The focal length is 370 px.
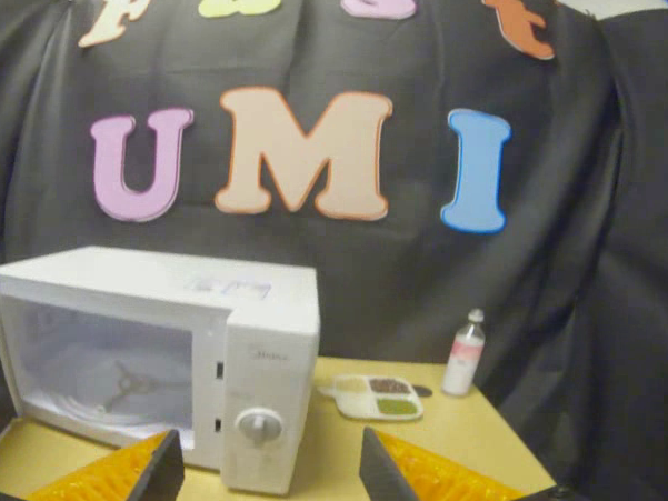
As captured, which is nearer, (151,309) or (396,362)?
(151,309)

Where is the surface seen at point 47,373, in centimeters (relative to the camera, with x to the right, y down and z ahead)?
(-42.4, 20.2, 37.2)

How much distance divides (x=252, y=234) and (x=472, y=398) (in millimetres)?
618

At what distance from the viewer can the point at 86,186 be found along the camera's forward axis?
28.12 inches

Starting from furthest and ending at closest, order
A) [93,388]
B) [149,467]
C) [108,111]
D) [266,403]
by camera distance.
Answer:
[108,111] > [93,388] > [266,403] > [149,467]

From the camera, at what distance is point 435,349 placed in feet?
2.65

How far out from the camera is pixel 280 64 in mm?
716

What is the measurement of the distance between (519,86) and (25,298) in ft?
3.53

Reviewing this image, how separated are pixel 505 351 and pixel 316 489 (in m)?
0.66

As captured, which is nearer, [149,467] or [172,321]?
[149,467]

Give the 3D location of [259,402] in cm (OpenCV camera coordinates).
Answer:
(-6.4, 15.7, 29.1)

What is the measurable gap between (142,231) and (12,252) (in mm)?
406

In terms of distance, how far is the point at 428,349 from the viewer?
807mm

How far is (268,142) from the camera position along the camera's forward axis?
74.0cm

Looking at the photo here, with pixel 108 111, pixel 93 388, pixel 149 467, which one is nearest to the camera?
pixel 149 467

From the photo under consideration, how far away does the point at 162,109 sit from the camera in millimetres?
713

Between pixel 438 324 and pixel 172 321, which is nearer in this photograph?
pixel 172 321

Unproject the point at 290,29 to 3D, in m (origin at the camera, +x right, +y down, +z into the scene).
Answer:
(-0.073, -0.613, 0.701)

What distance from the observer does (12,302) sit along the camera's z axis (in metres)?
0.31

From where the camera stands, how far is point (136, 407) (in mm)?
384

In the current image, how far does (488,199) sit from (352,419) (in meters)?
0.60

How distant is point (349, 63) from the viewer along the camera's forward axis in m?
0.72

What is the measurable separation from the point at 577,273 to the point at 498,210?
318 mm
